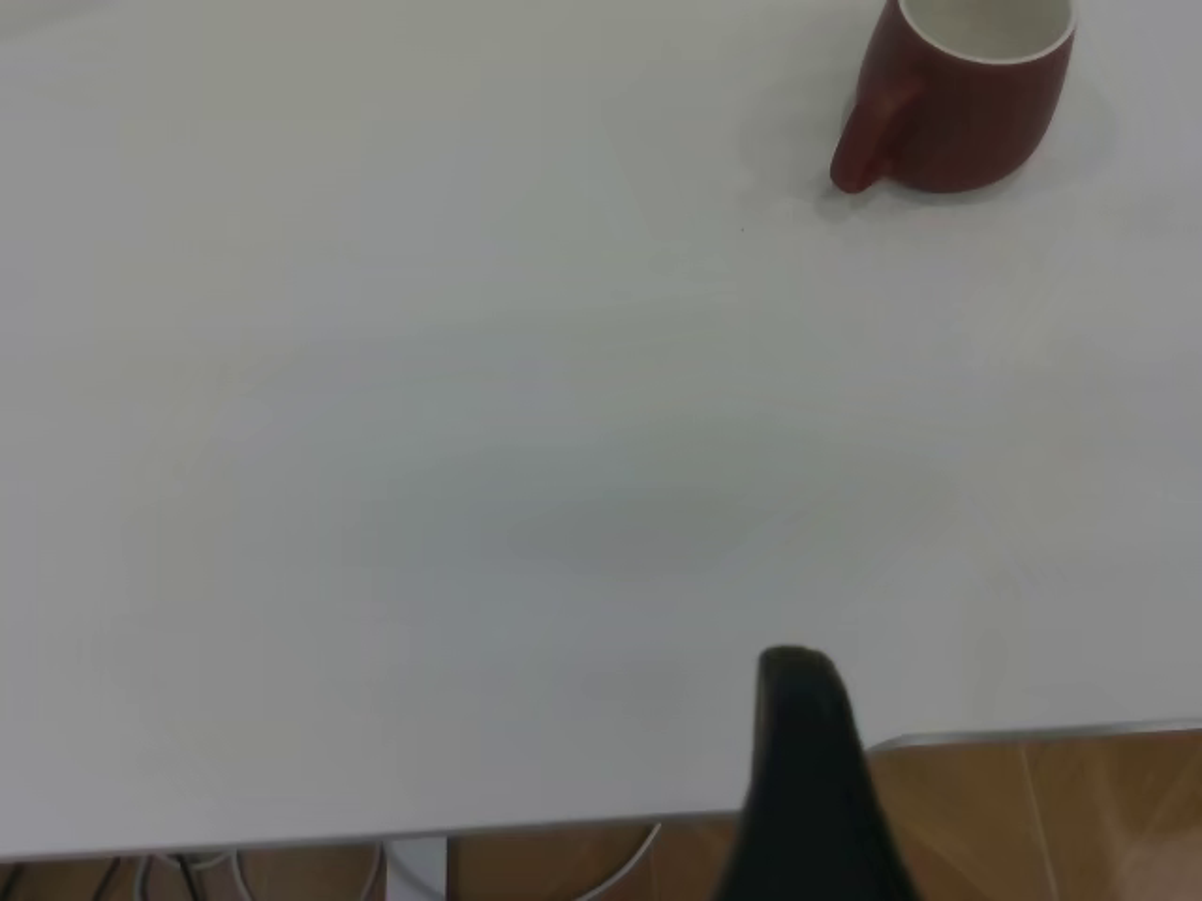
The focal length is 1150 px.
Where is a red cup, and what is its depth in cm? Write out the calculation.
Location: (962, 76)
Edge pixels: (857, 96), (1058, 96)
Apparent span = 1058 − 857 = 201 px
Real span ≈ 8.8 cm
Depth = focal length × real span ÷ apparent span = 1150 × 8.8 ÷ 201 = 50.3 cm
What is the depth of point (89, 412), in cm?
54.2
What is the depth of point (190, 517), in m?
0.517
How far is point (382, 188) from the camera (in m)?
0.593
